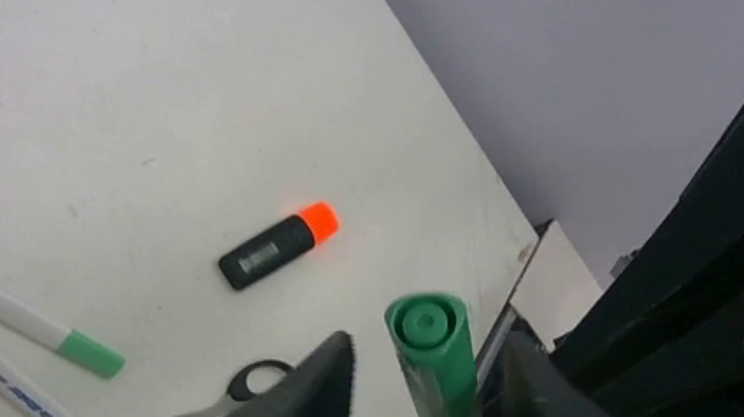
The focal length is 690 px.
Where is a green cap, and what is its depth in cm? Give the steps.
Location: (79, 347)
Endpoints: (63, 340), (119, 369)
Apparent span = sqrt((119 - 63)^2 + (369 - 340)^2) = 63 px
True span ≈ 2.9 cm
Depth = focal length * true span / apparent span = 690 * 2.9 / 63 = 31.8 cm
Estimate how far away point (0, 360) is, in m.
0.303
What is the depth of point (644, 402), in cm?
16.2
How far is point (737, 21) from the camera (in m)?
0.666
